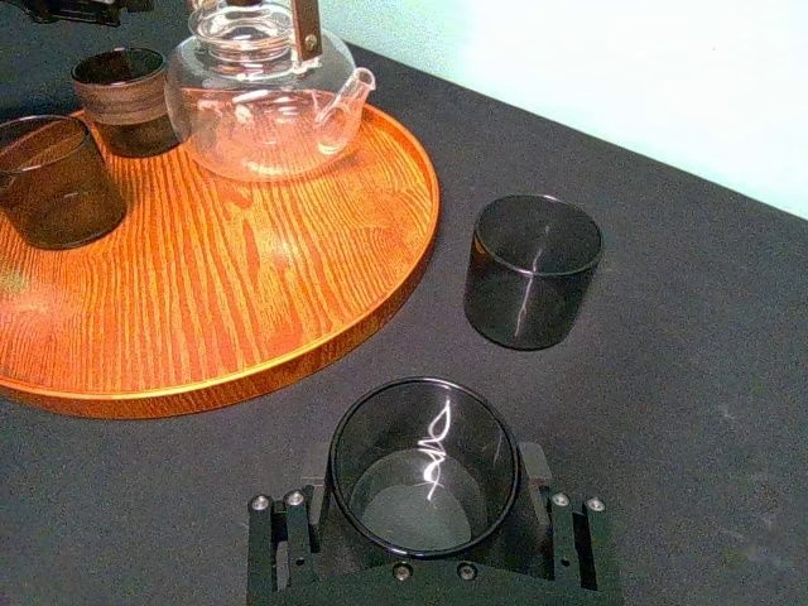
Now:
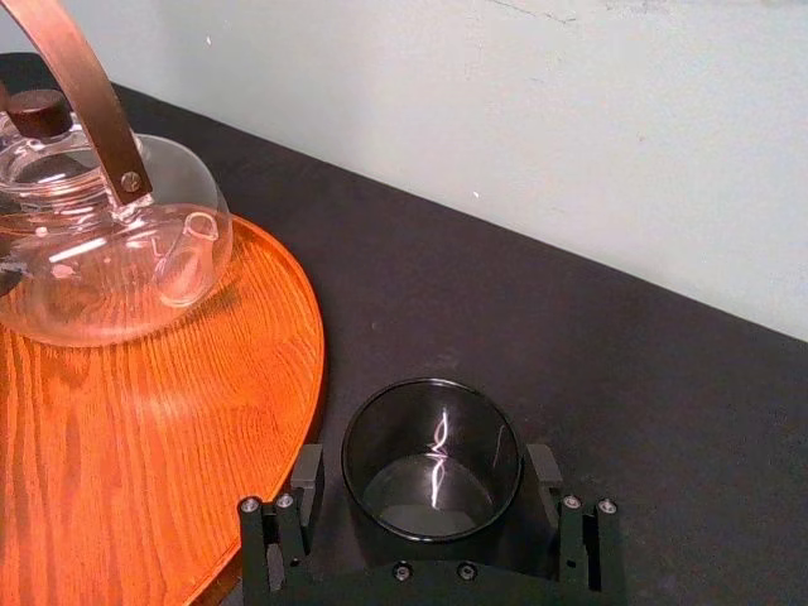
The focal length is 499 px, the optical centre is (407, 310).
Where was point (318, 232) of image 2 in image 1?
[424, 123]
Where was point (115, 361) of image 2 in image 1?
[272, 193]
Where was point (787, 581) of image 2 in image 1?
[789, 369]
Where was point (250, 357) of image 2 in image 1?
[377, 200]
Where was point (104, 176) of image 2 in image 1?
[294, 34]
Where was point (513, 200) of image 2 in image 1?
[594, 106]
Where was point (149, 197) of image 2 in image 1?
[317, 60]
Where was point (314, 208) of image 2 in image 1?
[420, 106]
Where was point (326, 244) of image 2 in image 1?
[431, 132]
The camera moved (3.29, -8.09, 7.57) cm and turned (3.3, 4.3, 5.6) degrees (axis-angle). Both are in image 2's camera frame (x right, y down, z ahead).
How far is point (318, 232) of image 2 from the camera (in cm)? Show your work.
Same point in image 1: (424, 123)
Lens distortion: small
Without the rotation = (424, 123) rotated by (-3.3, -4.3, -5.6) degrees = (370, 156)
Shift in y = 156 - 232 = -76 px
Pixels from centre = 156 - 310 = -154 px
Depth = (focal length * move down - pixels from centre * move ahead) / shift = (499 * (-8.09) - (-154) * 7.57) / (-76) = (-4036.91 - (-1165.78)) / (-76) = -2871.13 / (-76) = 37.8 cm
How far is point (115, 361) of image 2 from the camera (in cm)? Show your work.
Same point in image 1: (272, 193)
Lens distortion: small
Without the rotation = (272, 193) rotated by (-3.3, -4.3, -5.6) degrees = (223, 236)
Shift in y = 236 - 361 = -125 px
Pixels from centre = 236 - 310 = -74 px
Depth = (focal length * move down - pixels from centre * move ahead) / shift = (499 * (-8.09) - (-74) * 7.57) / (-125) = (-4036.91 - (-560.18)) / (-125) = -3476.73 / (-125) = 27.8 cm
